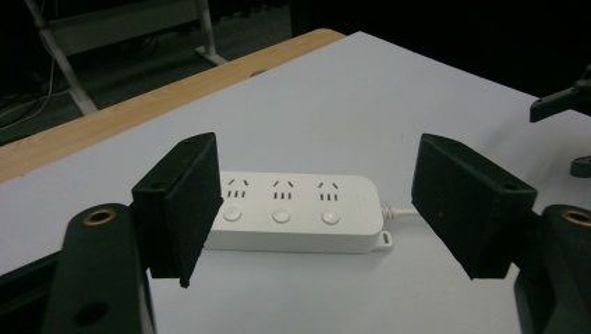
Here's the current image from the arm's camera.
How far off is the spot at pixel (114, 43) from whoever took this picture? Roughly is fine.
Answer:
181 cm
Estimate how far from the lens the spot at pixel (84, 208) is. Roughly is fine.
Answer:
30 cm
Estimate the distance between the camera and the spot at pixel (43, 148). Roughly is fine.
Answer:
38 cm
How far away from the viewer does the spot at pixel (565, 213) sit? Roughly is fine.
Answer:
7 cm
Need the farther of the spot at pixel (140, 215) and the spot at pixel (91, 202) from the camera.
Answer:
The spot at pixel (91, 202)
